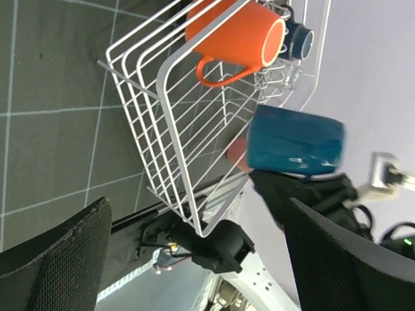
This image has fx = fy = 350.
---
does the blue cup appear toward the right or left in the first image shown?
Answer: right
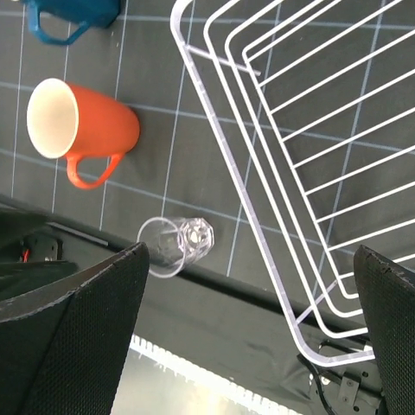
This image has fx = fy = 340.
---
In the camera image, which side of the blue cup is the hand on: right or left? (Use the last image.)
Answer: right
